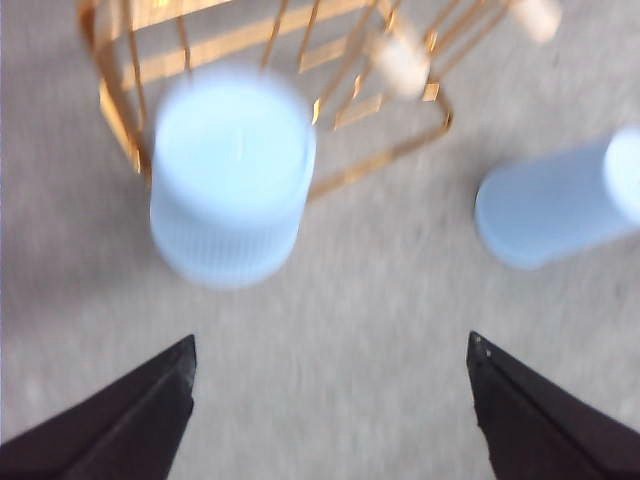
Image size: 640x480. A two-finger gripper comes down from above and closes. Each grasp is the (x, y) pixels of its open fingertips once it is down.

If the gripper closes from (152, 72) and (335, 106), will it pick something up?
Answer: No

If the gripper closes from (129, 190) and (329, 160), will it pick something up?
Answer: Yes

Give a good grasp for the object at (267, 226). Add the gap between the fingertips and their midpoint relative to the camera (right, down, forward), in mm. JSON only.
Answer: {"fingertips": [[130, 167], [323, 198]], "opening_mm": 80, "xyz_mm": [-42, -23, 192]}

